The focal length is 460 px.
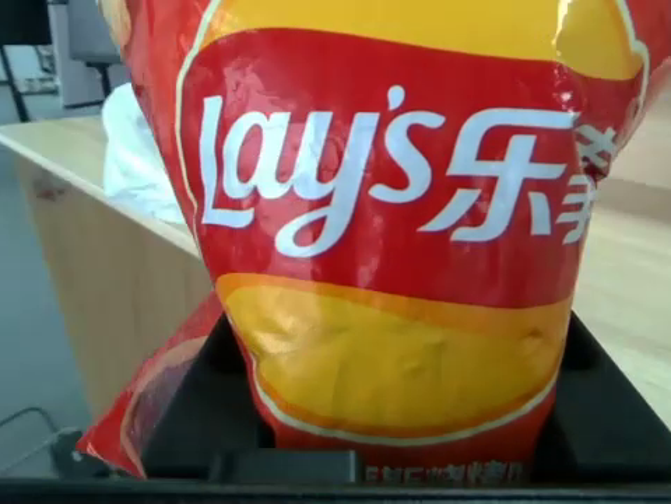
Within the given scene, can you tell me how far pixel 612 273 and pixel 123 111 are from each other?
0.516 meters

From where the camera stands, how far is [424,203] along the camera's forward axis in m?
0.060

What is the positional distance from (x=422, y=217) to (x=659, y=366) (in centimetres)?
30.6

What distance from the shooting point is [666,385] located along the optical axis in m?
0.268

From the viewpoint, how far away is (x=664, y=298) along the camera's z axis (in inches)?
13.85

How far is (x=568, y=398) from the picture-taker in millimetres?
76

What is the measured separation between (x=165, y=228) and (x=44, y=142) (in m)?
0.522

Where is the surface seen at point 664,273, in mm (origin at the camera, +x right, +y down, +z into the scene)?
(284, 19, 385)

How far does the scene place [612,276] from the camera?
38.3cm

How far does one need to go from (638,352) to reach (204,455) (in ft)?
1.042

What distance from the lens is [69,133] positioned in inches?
34.83

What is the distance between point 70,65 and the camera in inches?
40.02

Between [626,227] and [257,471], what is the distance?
0.522 metres

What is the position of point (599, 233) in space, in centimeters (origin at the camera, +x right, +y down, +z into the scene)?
(26.8, -1.9, 45.9)

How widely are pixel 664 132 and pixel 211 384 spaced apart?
26.52 inches

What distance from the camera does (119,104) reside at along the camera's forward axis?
51.3 centimetres

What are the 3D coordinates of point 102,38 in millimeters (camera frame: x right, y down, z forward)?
(-496, -455, 1000)

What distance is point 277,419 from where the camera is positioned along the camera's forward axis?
0.233ft
